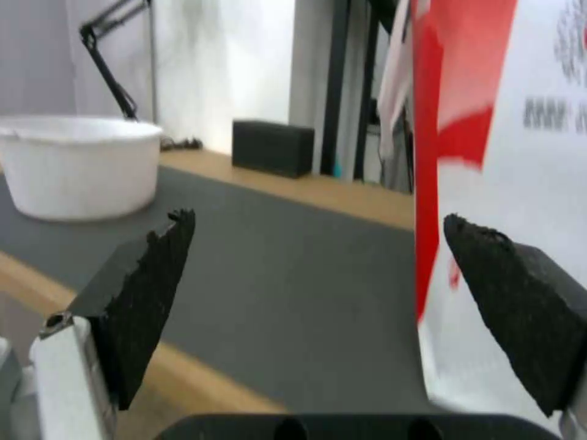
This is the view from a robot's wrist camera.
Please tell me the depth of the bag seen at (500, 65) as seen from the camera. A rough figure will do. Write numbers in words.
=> Nineteen centimetres.
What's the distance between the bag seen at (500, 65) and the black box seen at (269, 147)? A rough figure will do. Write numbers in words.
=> Sixty-four centimetres.
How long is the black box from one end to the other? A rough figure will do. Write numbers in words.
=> Twenty-two centimetres.
